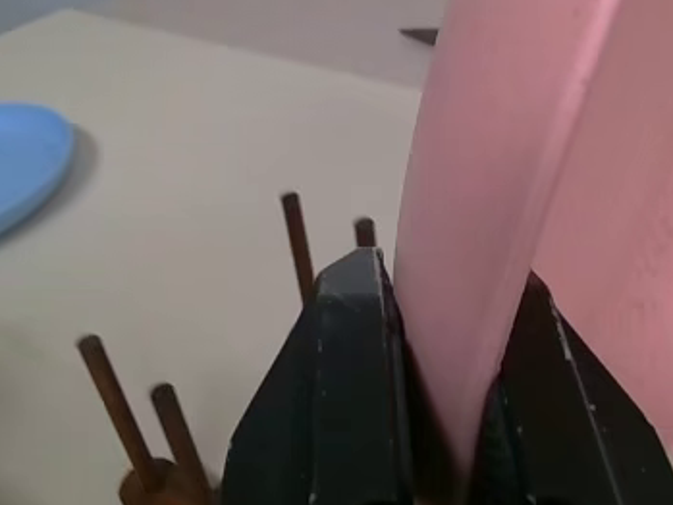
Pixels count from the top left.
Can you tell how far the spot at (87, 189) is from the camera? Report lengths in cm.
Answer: Along the camera's viewing axis, the spot at (87, 189) is 50.8 cm out.
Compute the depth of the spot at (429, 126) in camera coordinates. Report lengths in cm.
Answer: The distance from the camera to the spot at (429, 126) is 7.1 cm.
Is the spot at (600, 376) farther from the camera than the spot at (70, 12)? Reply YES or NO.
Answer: NO
